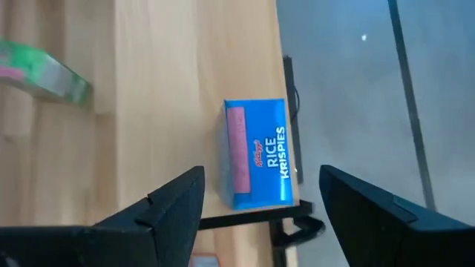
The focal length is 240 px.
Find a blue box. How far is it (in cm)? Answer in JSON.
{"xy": [256, 182], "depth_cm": 14.6}
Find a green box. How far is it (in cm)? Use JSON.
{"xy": [33, 73], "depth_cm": 26.8}
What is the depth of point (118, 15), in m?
0.271
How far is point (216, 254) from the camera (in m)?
0.391
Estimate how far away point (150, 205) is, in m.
0.068
